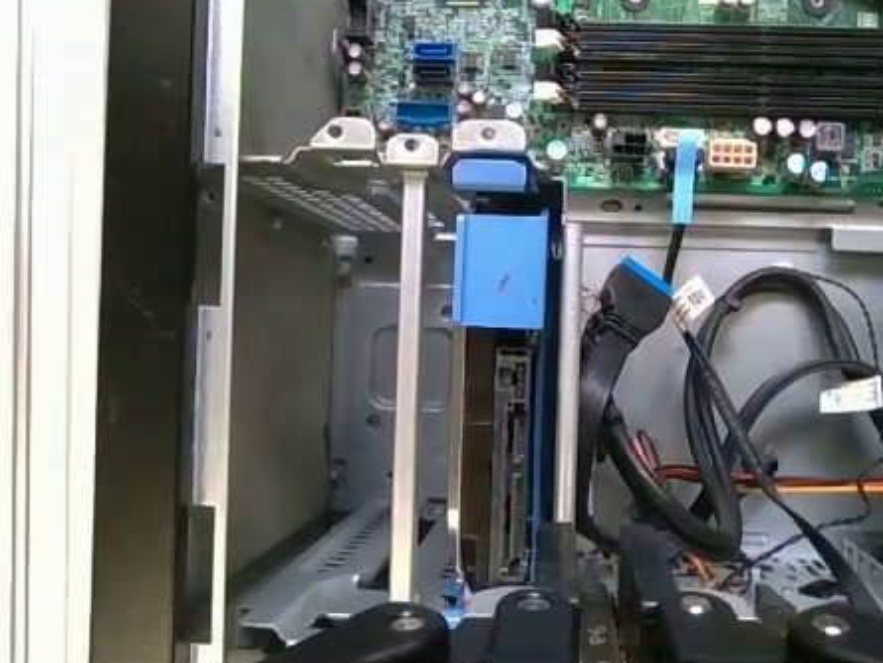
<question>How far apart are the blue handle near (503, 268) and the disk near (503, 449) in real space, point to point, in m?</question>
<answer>Roughly 0.044 metres in a straight line.</answer>
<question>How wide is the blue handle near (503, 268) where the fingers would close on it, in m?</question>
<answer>I'd put it at 0.021 metres.</answer>
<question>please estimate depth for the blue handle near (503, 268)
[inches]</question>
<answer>Roughly 7.3 inches.</answer>
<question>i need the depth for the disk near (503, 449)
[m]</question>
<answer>About 0.190 metres.</answer>
